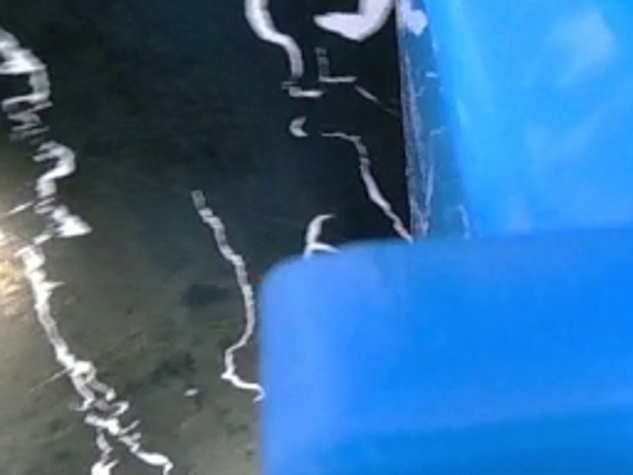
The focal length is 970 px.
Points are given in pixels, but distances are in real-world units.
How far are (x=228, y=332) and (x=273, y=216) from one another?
0.088 feet

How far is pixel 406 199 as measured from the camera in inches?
7.98

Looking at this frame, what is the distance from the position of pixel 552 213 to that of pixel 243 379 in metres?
0.15

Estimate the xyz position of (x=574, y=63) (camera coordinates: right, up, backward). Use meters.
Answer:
(0.021, 0.014, -0.077)

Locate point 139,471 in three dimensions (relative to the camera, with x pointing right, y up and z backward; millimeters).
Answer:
(-37, -50, -211)

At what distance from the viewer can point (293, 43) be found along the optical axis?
182mm

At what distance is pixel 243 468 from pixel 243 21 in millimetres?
99

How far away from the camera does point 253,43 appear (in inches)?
7.08

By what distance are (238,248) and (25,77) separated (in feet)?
0.16

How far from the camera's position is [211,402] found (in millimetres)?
209

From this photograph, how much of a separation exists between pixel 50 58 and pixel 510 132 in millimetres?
117

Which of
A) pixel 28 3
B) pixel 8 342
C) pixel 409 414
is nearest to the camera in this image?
pixel 409 414

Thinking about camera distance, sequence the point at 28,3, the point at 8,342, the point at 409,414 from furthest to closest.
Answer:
the point at 8,342 > the point at 28,3 > the point at 409,414

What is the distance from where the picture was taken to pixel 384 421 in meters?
0.05

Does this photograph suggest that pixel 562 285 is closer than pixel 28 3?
Yes

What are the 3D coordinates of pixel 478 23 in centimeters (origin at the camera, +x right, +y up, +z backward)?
(1.4, 1.9, -8.4)

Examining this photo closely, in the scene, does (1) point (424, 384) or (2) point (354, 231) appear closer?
(1) point (424, 384)

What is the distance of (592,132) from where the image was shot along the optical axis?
70 mm

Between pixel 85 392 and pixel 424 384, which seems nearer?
pixel 424 384

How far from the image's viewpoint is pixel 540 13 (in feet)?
0.27

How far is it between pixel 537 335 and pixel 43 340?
158mm

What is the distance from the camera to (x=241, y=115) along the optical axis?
185 mm

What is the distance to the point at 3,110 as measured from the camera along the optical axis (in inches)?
6.79
